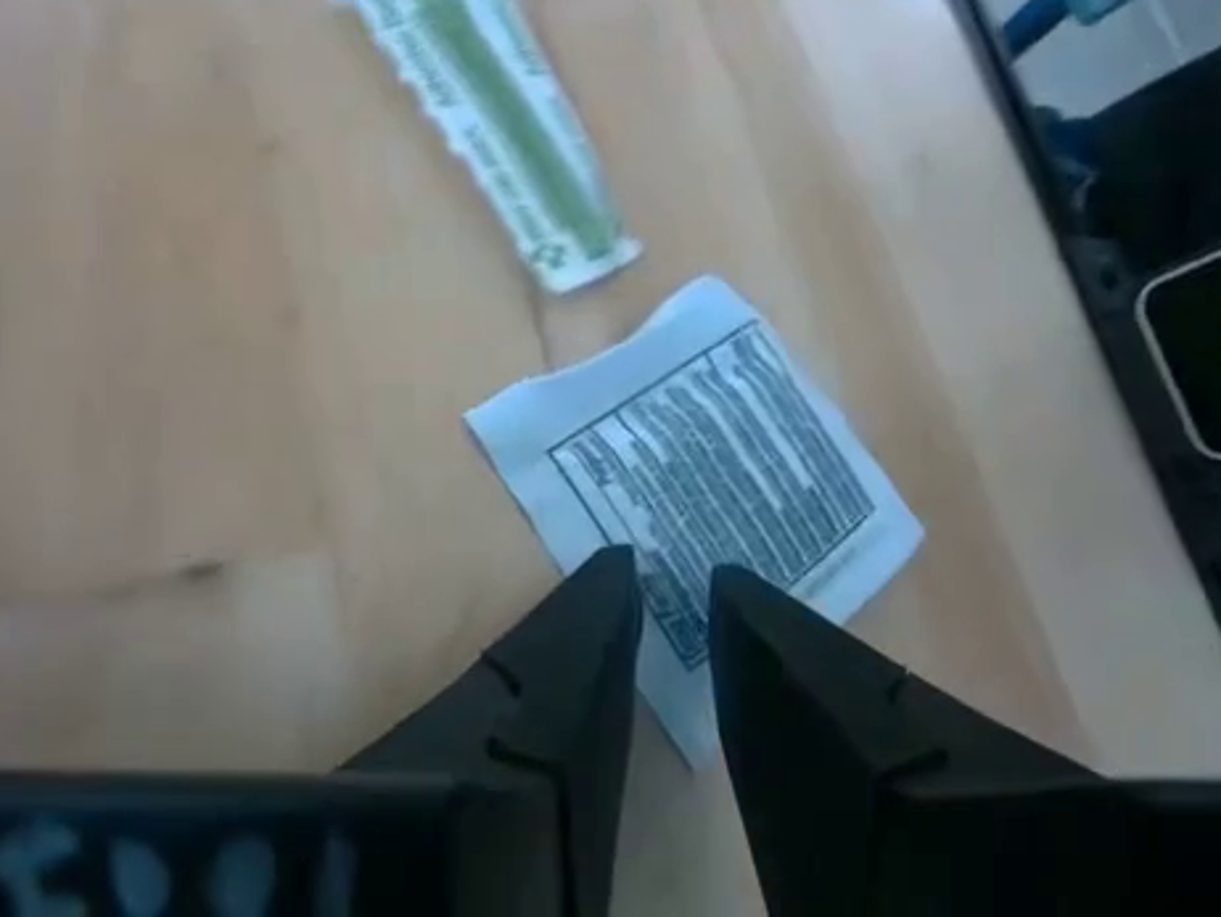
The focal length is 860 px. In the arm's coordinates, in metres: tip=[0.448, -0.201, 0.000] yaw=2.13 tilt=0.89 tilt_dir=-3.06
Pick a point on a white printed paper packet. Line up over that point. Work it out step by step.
White printed paper packet: at (672, 450)
Where the gripper would land: (646, 601)
Error right in the picture ≈ 0.004 m
Error up in the picture ≈ 0.021 m
Picture right, in the arm's axes = (cos(yaw), sin(yaw)) = (cos(2.13), sin(2.13)) = (-0.531, 0.848)
Picture up, in the arm's axes = (-sin(yaw), cos(yaw)) = (-0.848, -0.531)
Move = error right · picture right + error up · picture up = 0.004 · (-0.531, 0.848) + 0.021 · (-0.848, -0.531) = (-0.020, -0.008) m
Target = tip + move = (0.448, -0.201) + (-0.020, -0.008) = (0.428, -0.209) m
Length of the move = √((-0.020)² + (-0.008)²) = 0.022 m
Lined up before moving (within 0.02 m)? 0.022 ≥ 0.02, so no
